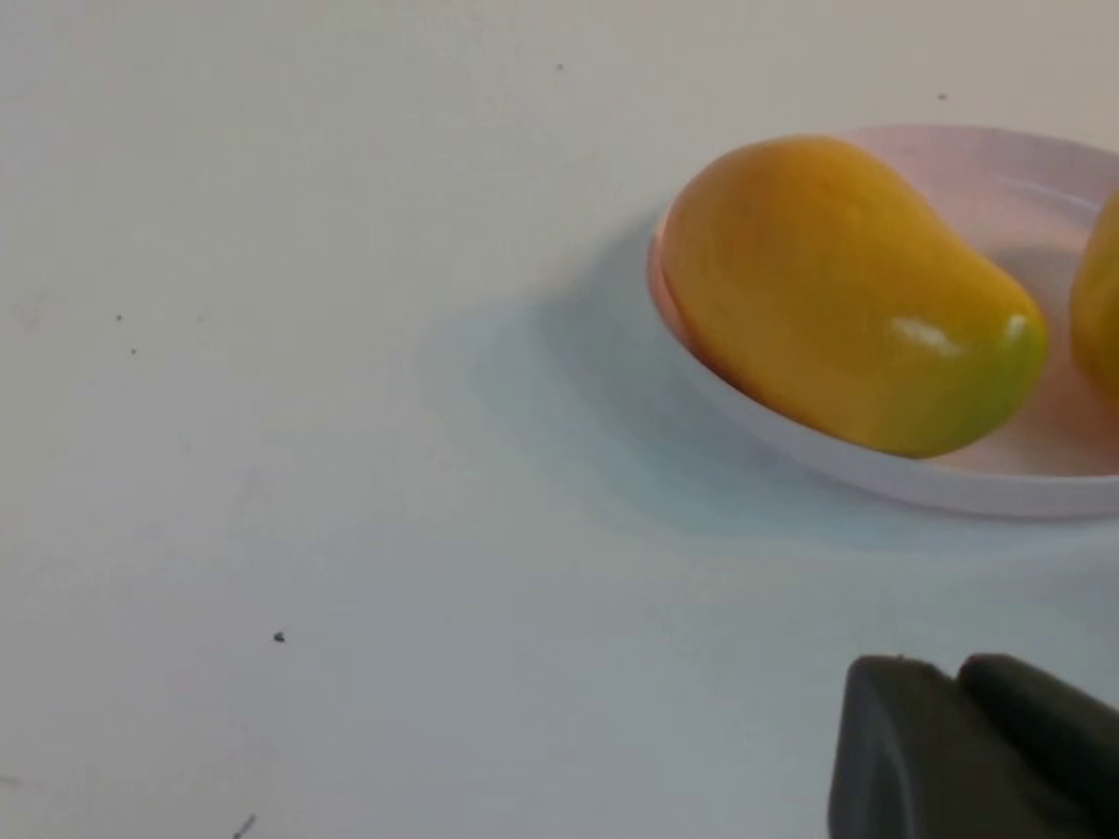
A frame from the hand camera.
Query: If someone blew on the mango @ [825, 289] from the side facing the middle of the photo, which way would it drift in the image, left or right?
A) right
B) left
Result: A
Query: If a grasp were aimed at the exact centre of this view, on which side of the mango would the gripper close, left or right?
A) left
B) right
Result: A
